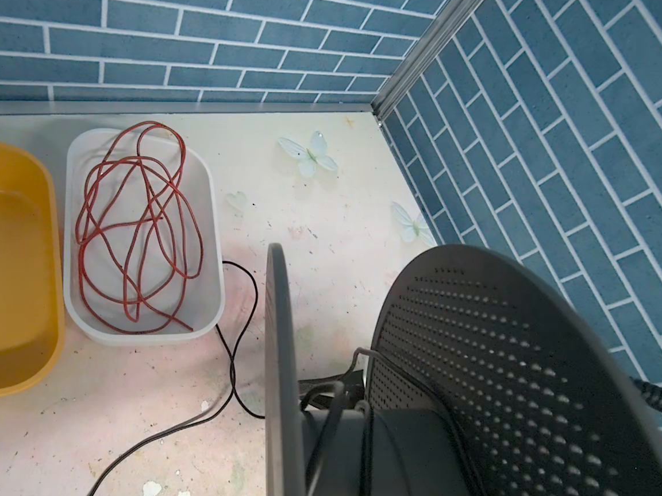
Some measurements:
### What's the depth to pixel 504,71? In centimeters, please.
74.4 cm from the camera.

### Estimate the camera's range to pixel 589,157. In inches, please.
Approximately 26.3 in.

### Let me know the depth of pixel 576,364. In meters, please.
Depth: 0.088 m.

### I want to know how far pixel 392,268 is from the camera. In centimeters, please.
Somewhere near 70.2 cm.

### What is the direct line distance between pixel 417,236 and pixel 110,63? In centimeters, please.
Roughly 56.9 cm.

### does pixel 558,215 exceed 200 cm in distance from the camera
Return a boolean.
false

